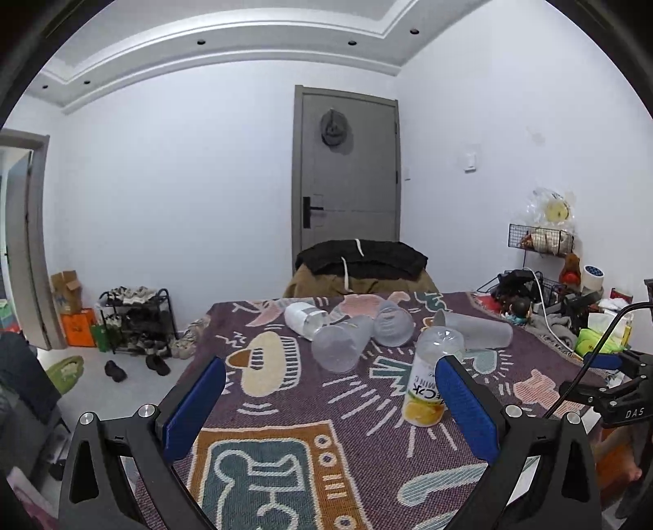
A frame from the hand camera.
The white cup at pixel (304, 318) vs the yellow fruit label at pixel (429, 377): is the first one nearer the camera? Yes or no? No.
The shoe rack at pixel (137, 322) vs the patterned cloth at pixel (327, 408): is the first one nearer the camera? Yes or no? No.
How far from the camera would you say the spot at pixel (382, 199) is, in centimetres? It's 193.6 centimetres away.
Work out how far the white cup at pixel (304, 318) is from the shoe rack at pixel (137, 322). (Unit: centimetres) Estimated: 173.7 centimetres.
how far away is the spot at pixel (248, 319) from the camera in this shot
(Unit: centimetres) About 60.7 centimetres from the camera.
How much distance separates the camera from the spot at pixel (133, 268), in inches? Its depth is about 62.7 inches.
